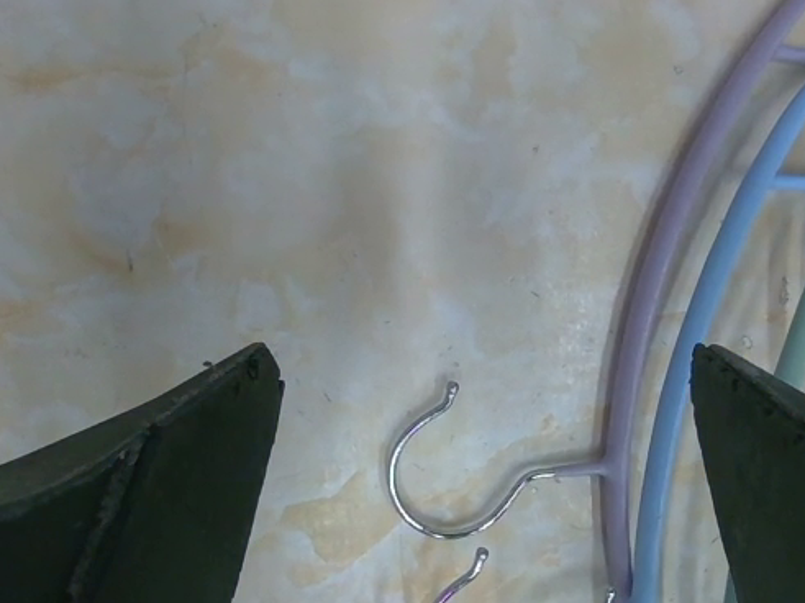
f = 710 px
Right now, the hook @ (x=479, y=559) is 12 centimetres from the gripper tips.
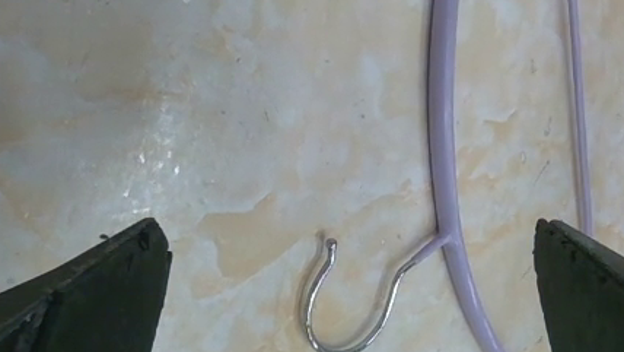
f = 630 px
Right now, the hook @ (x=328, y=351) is 13 centimetres from the gripper tips.
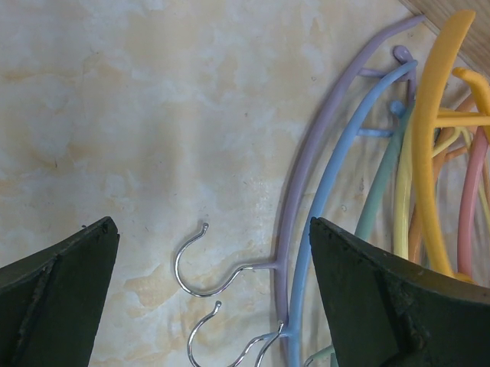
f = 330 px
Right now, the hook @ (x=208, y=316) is 12 centimetres from the gripper tips.
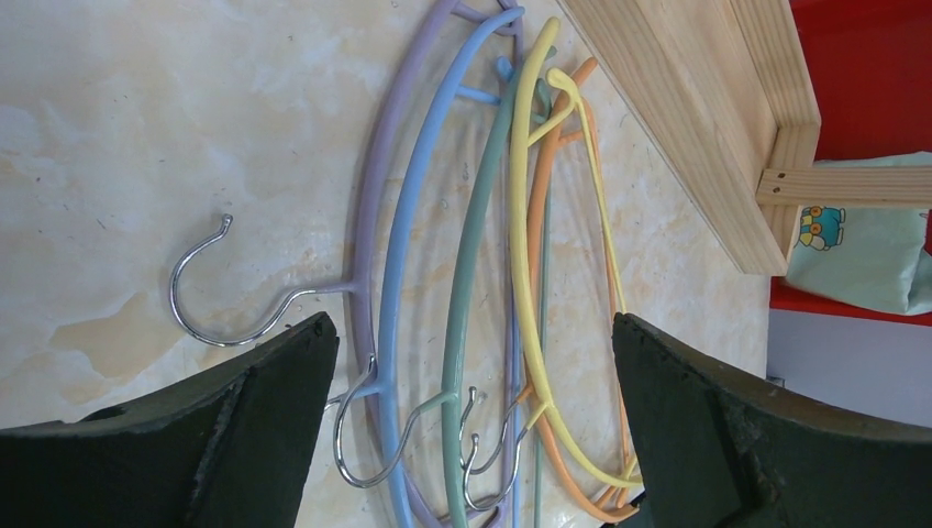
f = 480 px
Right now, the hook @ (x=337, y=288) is 11 centimetres from the gripper tips.
